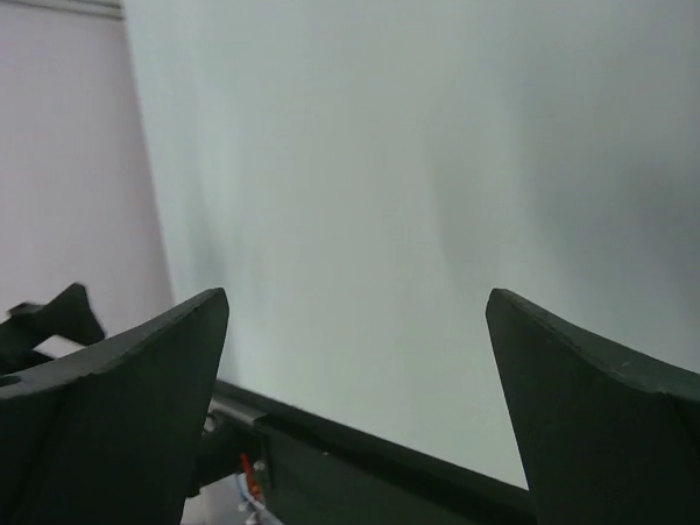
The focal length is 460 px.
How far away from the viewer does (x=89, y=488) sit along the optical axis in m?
0.073

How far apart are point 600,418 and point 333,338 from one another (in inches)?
13.36

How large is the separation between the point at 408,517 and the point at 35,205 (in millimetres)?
794

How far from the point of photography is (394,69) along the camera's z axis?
301 mm

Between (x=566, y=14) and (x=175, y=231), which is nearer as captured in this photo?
(x=566, y=14)

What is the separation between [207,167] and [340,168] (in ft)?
1.110

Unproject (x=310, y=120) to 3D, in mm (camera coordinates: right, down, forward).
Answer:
(-34, -129, 396)

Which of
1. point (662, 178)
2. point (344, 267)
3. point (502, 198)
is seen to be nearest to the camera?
point (662, 178)

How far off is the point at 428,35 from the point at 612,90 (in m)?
0.125

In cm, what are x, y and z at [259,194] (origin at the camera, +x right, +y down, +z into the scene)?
(-10.2, -7.8, 50.4)

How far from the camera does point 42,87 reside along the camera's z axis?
798 mm

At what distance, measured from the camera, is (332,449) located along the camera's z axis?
1.381 feet

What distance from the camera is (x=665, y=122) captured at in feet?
0.578

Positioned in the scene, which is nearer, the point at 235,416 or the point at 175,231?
the point at 235,416

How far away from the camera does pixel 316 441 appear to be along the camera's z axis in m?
0.446

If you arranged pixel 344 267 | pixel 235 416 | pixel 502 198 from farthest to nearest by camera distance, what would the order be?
pixel 235 416
pixel 344 267
pixel 502 198

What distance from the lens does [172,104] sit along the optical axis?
0.736 metres

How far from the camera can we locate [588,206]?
20.6 centimetres

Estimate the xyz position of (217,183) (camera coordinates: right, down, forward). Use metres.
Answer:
(-0.183, -0.111, 0.614)

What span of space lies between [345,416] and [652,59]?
1.162 ft

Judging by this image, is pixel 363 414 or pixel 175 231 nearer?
pixel 363 414

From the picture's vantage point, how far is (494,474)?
27.5 cm

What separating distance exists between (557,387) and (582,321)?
0.459 feet
